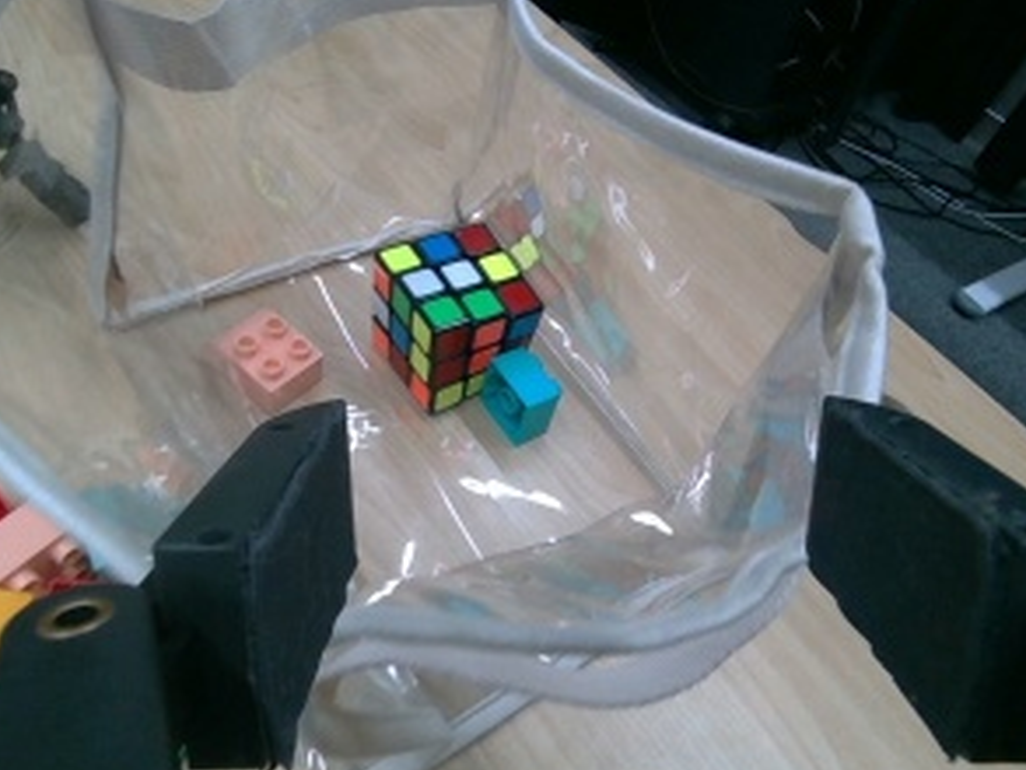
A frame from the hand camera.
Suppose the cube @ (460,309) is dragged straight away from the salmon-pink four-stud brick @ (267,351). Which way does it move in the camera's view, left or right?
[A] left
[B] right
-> [B] right
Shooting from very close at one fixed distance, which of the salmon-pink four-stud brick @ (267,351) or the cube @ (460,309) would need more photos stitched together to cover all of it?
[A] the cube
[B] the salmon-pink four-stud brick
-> [A] the cube
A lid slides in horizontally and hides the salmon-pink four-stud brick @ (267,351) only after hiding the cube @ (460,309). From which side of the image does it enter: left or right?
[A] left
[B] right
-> [B] right
